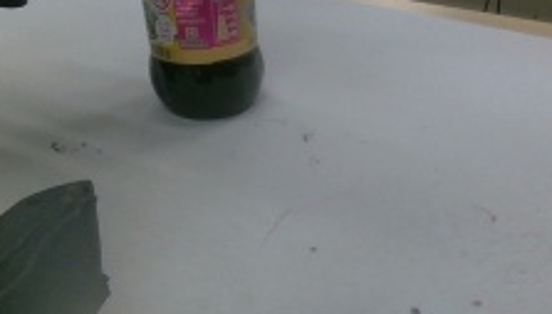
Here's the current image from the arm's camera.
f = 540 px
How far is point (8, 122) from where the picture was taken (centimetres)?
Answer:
around 31.5 cm
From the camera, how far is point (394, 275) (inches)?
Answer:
around 7.8 in
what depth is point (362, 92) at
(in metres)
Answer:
around 0.327 m
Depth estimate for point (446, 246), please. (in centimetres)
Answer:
around 21.0 cm
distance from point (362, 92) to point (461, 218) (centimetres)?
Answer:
around 12.5 cm
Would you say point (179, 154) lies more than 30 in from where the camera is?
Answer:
no
